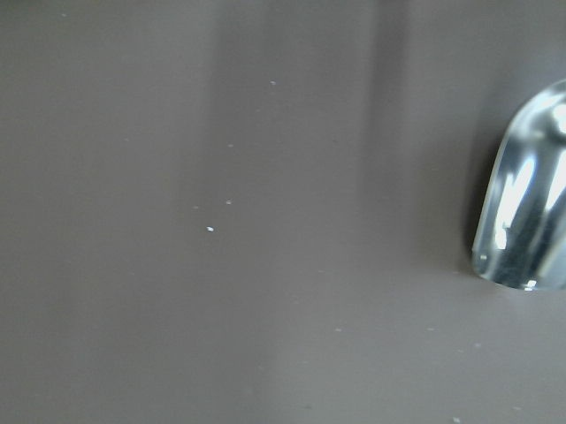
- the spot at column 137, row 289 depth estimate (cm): 30
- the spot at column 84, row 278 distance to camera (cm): 30
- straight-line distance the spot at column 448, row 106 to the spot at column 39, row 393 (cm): 36
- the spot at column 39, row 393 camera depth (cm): 29
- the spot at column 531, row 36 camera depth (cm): 31
